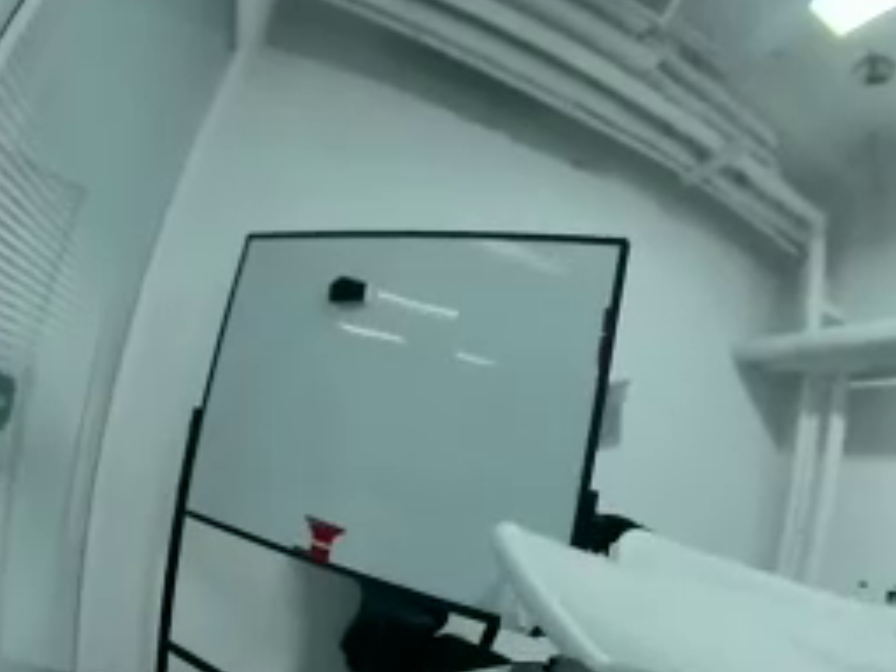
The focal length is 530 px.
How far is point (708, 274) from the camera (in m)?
2.82
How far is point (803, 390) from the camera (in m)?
2.76
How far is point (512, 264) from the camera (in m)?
1.21
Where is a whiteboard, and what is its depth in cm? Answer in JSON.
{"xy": [428, 411], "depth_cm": 120.1}
